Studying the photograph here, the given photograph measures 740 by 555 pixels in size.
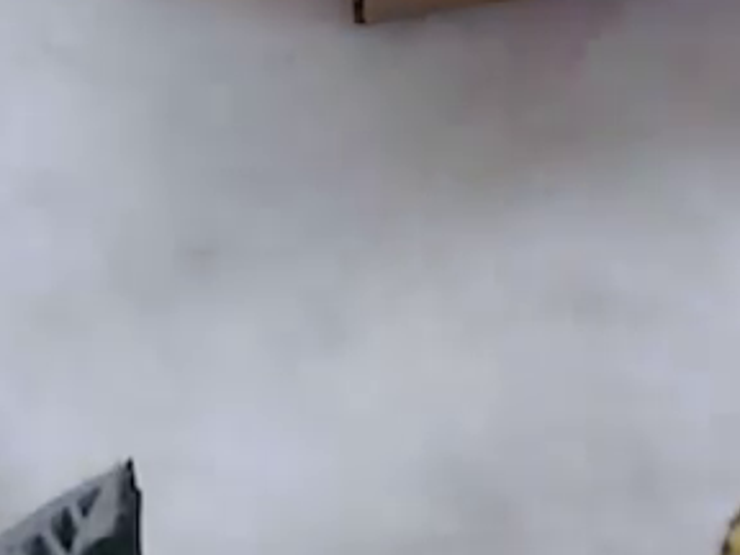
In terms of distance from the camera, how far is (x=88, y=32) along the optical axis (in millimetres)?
165

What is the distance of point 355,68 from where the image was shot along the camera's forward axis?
165mm

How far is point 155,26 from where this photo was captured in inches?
6.53

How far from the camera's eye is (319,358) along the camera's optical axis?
153 millimetres

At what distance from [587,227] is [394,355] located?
0.031m

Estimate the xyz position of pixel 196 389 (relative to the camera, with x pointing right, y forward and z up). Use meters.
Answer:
(-0.023, 0.152, -0.015)

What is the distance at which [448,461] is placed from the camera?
15.0 centimetres

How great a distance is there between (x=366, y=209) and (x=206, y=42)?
3.4 cm

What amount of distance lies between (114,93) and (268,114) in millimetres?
22

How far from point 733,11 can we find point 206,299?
83 mm

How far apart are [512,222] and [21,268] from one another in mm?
67

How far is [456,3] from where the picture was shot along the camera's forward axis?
0.546 ft

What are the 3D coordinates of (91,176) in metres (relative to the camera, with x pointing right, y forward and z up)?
(-0.039, 0.159, 0.014)

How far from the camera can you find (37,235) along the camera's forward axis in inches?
6.17

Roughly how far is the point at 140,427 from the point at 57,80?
5.2 cm

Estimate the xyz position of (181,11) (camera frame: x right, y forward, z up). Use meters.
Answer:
(-0.027, 0.167, 0.039)

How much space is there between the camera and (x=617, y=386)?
154mm

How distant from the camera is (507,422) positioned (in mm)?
152
